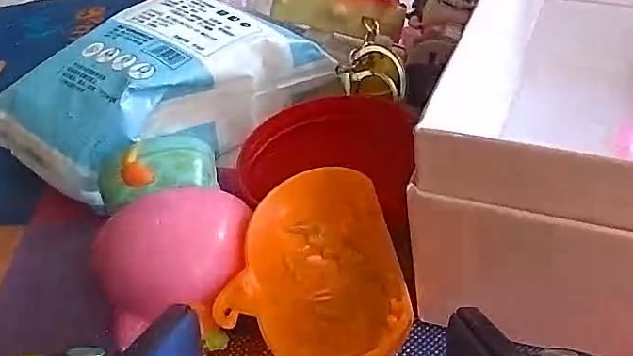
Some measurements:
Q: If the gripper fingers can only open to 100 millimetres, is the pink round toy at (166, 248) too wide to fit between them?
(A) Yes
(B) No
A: (B)
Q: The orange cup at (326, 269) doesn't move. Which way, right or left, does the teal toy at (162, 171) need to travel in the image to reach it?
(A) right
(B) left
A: (A)
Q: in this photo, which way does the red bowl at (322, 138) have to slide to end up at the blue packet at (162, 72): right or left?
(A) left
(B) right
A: (A)
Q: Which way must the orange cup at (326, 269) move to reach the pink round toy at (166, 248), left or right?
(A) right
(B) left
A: (B)
